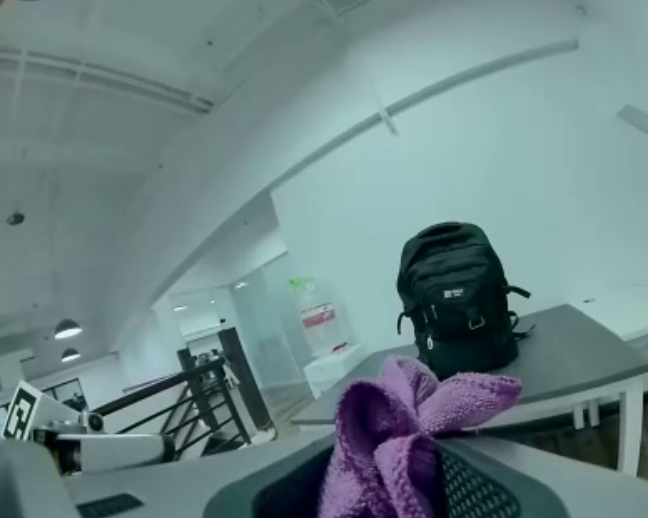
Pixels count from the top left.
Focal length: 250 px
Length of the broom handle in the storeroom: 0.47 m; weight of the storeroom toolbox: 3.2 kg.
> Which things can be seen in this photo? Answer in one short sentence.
A backpack on a table, a cloth in a basket, a water bottle, a railing and hanging lamps are in view.
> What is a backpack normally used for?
Carrying belongings on your back
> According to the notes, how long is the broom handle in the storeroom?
0.47 m
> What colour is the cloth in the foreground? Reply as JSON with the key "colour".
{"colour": "purple"}
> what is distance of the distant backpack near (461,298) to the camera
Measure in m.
It's roughly 0.63m from the lens.
